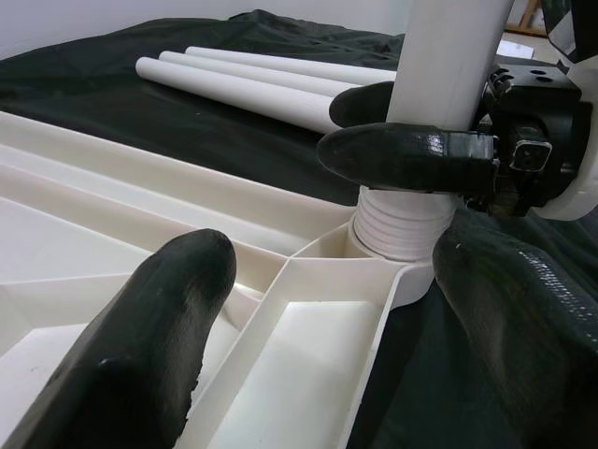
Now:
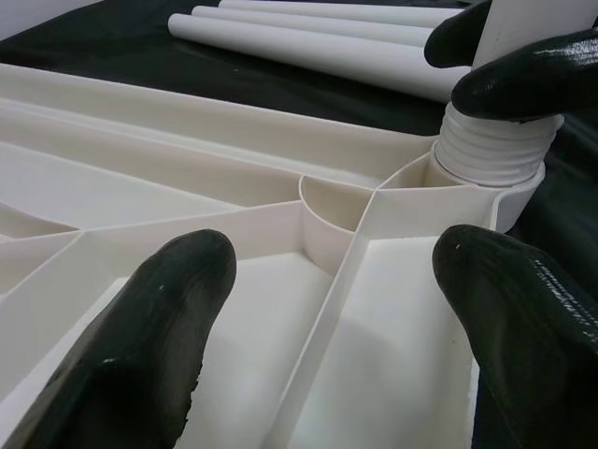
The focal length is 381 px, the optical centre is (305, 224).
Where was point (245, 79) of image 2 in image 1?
[206, 122]
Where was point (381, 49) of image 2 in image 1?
[331, 102]
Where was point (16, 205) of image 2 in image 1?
out of view
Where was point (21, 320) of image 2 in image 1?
out of view
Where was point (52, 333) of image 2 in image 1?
out of view
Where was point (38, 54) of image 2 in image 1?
[1, 88]
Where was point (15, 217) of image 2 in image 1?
out of view
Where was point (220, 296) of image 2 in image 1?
on the gripper
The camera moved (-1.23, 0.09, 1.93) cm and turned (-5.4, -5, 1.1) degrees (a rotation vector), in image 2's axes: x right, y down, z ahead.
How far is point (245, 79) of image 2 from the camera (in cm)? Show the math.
In image 1: (206, 122)
Lens distortion: small
Without the rotation = (206, 122) rotated by (5.4, 5, -1.1) degrees = (236, 86)
Disparity in x = 236 - 245 = -9 px, too small to triangulate
Depth: about 36.7 cm
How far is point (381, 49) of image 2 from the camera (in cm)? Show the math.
In image 1: (331, 102)
Lens distortion: small
Without the rotation = (331, 102) rotated by (5.4, 5, -1.1) degrees = (363, 59)
Disparity in x = 363 - 381 = -18 px
Pixels from centre = 363 - 305 = 58 px
Depth = (focal length * move right - pixels from centre * move ahead) / disparity = (381 * (-1.23) - 58 * 1.93) / (-18) = (-468.63 - 111.94) / (-18) = -580.57 / (-18) = 32.3 cm
